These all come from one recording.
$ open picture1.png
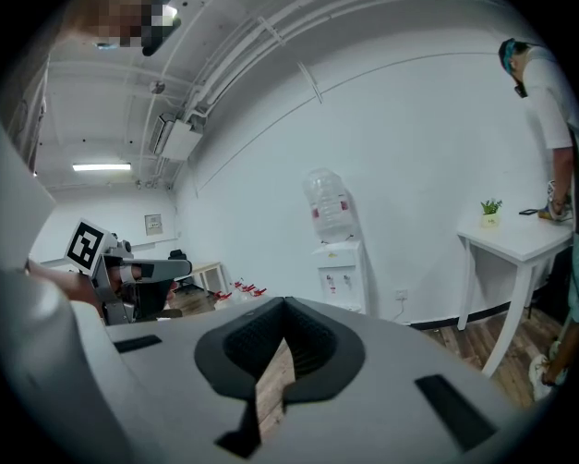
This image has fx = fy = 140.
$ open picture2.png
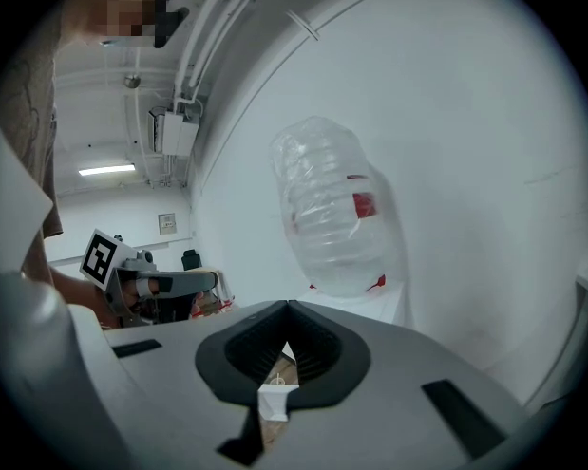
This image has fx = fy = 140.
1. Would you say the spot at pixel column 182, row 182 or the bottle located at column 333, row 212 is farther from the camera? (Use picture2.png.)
spot at pixel column 182, row 182
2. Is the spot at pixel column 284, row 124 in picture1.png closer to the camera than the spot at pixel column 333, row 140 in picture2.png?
no
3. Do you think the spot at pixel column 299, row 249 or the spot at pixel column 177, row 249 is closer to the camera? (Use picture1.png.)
spot at pixel column 299, row 249
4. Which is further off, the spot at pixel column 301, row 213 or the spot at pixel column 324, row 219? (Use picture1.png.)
spot at pixel column 301, row 213
